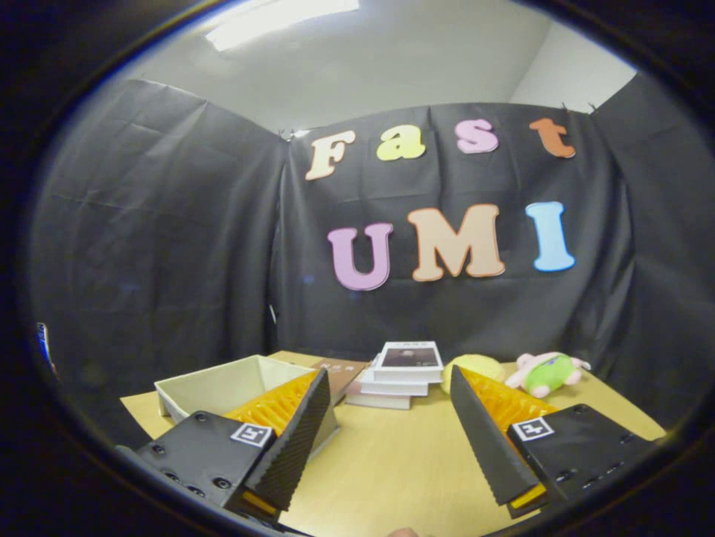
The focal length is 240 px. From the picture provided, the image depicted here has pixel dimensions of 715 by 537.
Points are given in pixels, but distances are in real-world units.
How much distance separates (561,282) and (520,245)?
0.242 meters

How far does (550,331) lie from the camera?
26.90 inches

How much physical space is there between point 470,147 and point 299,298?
118.9 cm

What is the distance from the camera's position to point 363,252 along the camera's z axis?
1.097 m

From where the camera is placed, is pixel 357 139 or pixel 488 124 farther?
pixel 357 139

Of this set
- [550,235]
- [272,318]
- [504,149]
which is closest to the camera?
[550,235]

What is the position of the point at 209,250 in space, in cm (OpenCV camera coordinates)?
(-62.5, -9.2, 89.3)

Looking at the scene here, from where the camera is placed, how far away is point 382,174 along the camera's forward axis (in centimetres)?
110.2

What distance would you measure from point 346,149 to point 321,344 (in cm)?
118.0

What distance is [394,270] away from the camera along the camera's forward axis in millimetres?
1025

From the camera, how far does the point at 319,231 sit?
3.915 ft

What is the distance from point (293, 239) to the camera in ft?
4.013

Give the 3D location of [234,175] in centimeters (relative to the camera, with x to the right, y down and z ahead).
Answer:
(-60.5, -50.9, 99.8)

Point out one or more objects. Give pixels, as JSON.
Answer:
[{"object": "table", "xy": [393, 470]}]

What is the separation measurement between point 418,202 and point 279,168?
34.39 inches

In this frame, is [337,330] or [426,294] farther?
[337,330]

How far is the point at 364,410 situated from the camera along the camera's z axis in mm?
472

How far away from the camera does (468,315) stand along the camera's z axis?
862mm
